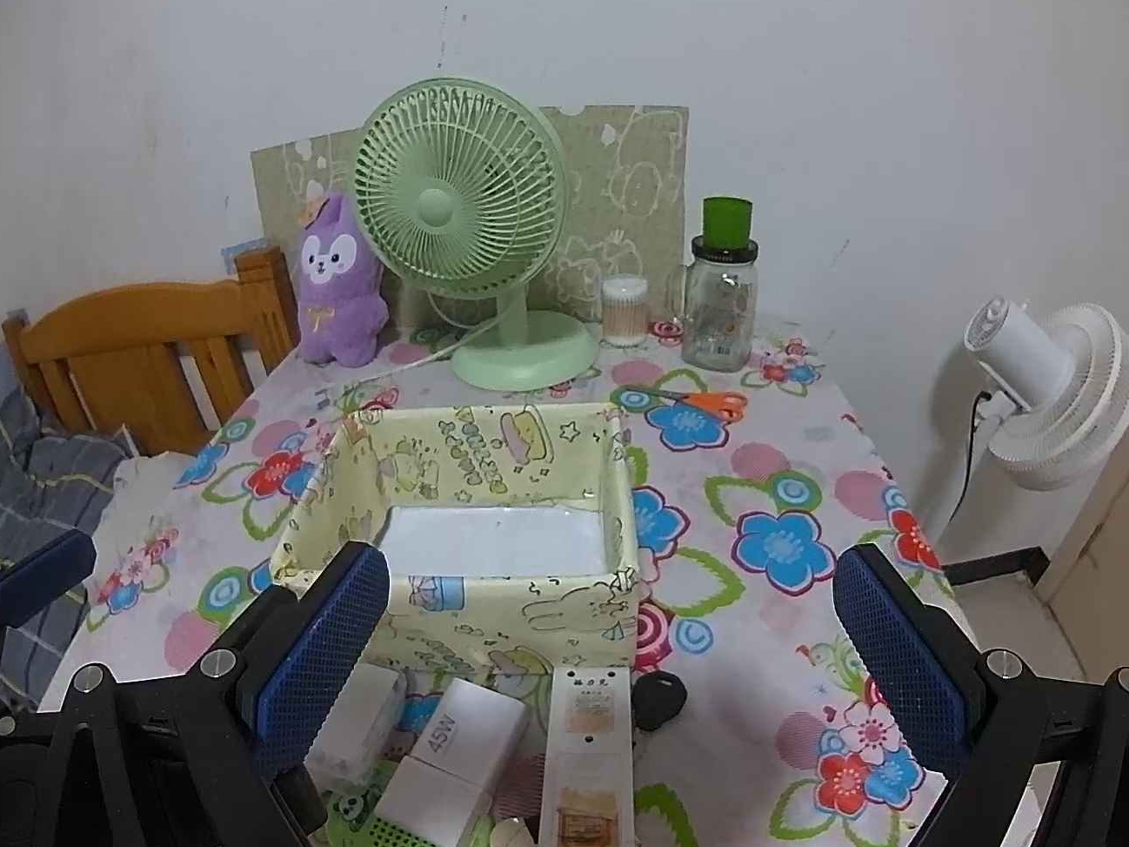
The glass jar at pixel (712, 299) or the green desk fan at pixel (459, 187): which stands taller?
Of the glass jar at pixel (712, 299) and the green desk fan at pixel (459, 187), the green desk fan is taller.
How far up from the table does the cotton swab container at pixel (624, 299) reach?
As it sits, the cotton swab container at pixel (624, 299) is 7.3 cm tall.
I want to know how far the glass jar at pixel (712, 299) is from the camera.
The distance from the camera to the glass jar at pixel (712, 299) is 55.6 cm.
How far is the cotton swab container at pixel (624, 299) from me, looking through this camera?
Along the camera's viewing axis, the cotton swab container at pixel (624, 299) is 62.1 cm out.
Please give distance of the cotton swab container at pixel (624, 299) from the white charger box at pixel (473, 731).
The 3D distance between the cotton swab container at pixel (624, 299) and the white charger box at pixel (473, 731) comes to 49.1 cm.
